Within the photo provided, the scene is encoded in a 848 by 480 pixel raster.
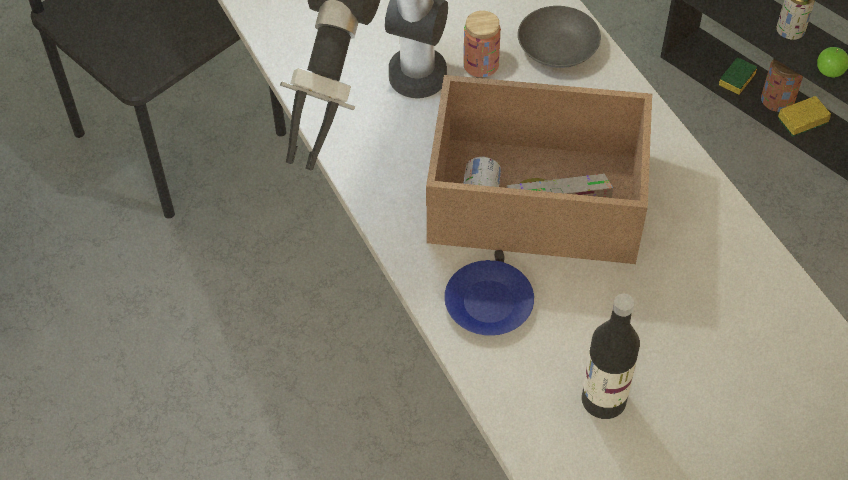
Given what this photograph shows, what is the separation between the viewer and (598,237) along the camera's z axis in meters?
2.390

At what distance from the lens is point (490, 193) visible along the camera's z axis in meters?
2.327

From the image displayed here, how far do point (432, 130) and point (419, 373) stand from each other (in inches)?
29.79

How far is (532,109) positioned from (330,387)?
0.965 metres

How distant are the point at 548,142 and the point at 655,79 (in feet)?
3.989

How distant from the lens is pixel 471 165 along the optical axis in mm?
2498

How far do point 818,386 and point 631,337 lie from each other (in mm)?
411

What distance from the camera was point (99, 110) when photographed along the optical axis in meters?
3.654

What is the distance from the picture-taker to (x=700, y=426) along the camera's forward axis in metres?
2.250

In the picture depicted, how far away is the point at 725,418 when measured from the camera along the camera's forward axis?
88.93 inches

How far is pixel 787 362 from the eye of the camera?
2.320 meters

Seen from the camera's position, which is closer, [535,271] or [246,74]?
[535,271]

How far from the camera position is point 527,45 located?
2.735 meters

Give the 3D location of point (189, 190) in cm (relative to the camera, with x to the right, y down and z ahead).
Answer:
(-60.5, -12.8, 349.3)

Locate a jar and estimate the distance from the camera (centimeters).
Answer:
[481,43], 262.1 centimeters

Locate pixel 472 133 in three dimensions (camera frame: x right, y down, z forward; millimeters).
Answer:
(93, -203, 2587)

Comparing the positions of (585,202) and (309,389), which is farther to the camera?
(309,389)

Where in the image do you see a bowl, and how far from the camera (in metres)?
(559, 36), 2.765 metres

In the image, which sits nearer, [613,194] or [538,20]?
[613,194]
